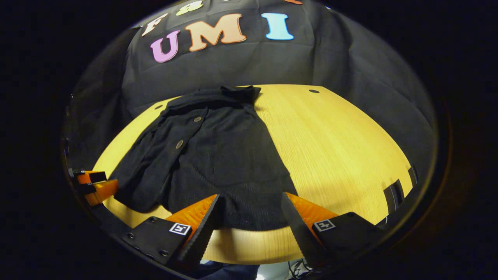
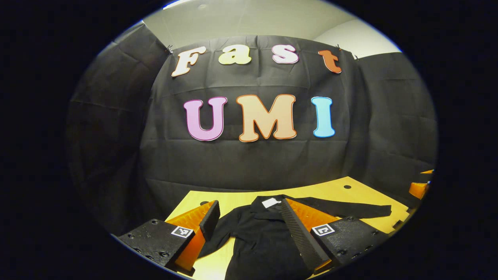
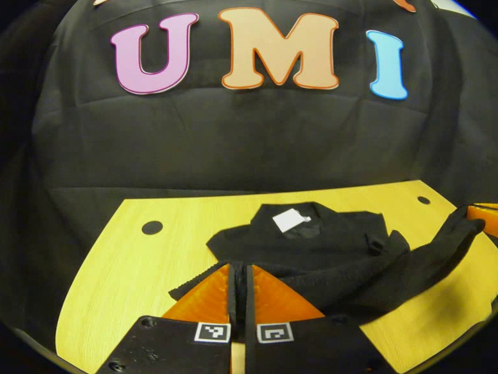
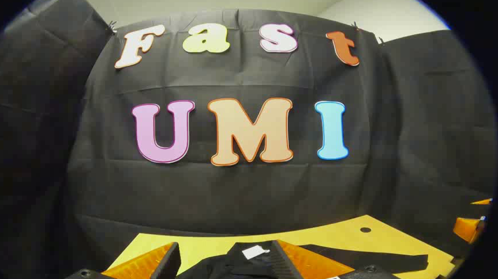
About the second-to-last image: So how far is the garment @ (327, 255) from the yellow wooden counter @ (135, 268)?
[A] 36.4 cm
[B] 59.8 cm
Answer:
A
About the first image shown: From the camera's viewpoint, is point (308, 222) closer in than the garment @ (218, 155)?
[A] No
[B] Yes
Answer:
B
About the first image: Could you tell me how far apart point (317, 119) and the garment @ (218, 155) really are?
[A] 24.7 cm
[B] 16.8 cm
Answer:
A
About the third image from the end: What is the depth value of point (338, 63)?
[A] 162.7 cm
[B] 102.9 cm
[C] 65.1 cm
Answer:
C
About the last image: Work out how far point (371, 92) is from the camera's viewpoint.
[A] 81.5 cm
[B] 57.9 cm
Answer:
A
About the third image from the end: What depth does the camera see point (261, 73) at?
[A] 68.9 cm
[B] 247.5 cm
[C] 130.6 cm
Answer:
A
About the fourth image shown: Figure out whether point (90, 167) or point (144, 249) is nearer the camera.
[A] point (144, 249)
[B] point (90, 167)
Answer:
A
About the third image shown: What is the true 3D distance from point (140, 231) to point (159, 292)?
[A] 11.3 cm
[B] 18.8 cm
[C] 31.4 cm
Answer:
B
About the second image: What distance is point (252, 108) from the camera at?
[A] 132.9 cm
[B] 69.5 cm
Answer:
B
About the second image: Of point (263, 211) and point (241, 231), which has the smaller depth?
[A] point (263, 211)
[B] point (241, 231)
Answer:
B
